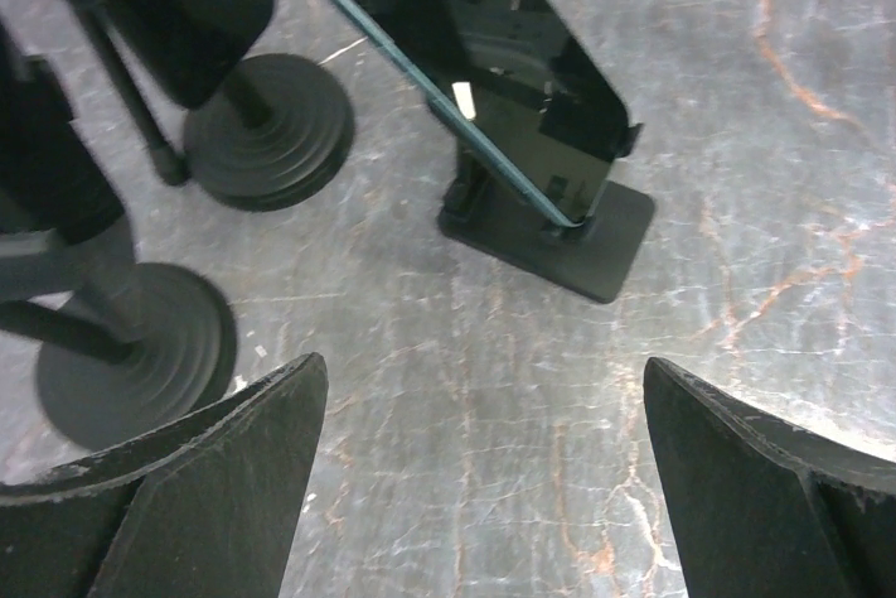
<question>Gripper pointing at the phone at x=493, y=57 with under 4cm of offset from its axis? Return a boolean.</question>
<answer>True</answer>
<question>Quick one: fingertip distance to the black stand at x=270, y=133?</question>
<answer>I'd put it at 26.5cm.</answer>
<question>How far should the end effector advance along its axis to be level with the phone at x=493, y=57?</question>
<answer>Looks like 13.2cm.</answer>
